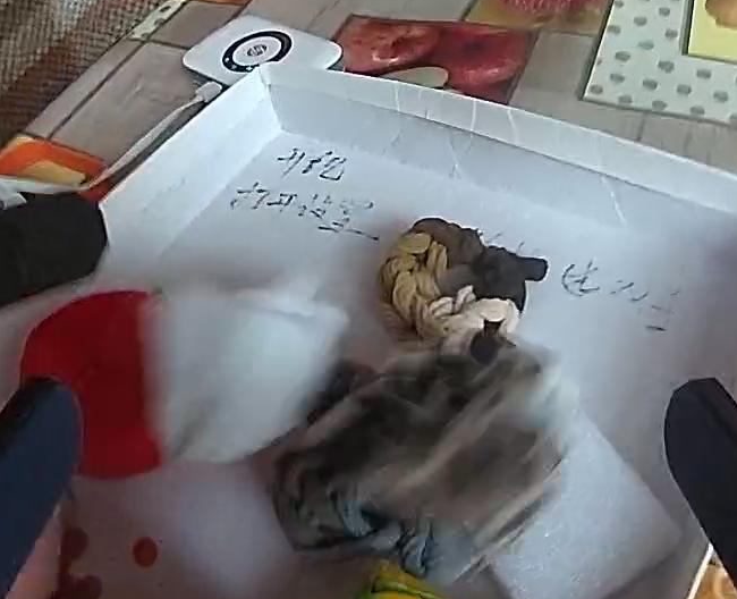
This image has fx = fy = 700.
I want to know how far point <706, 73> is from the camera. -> 12.7 in
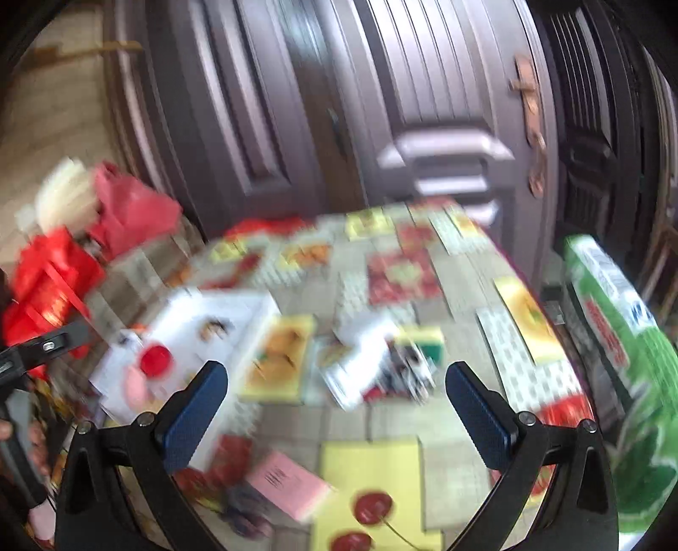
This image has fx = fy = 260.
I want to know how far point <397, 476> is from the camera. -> 7.9 in
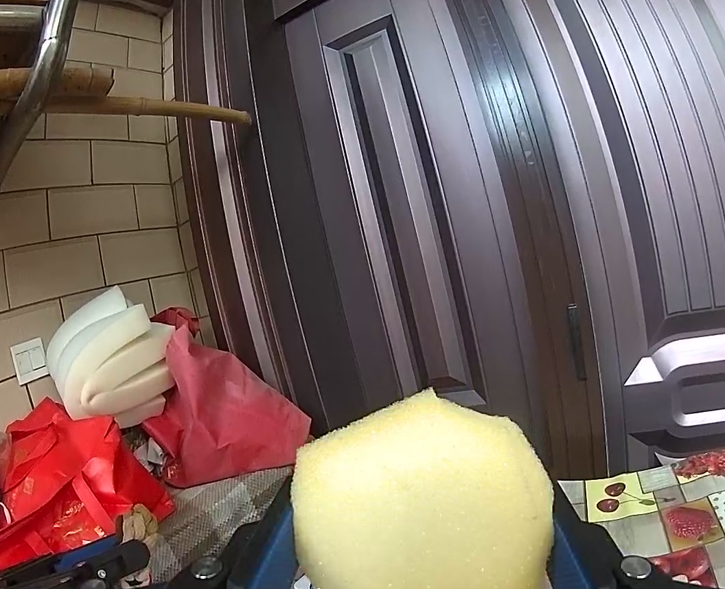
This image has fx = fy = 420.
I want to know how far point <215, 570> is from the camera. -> 2.6 in
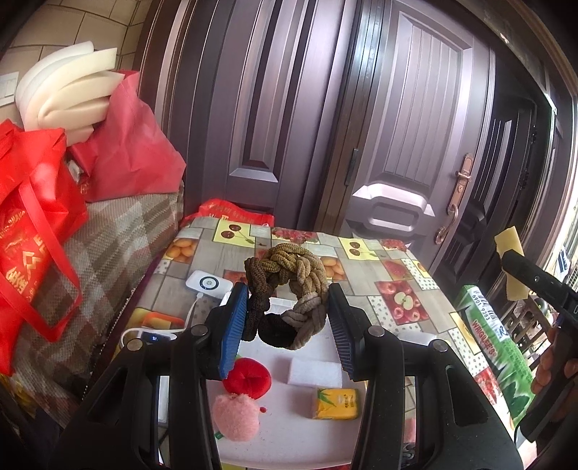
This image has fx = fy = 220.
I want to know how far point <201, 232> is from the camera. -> 24.1 in
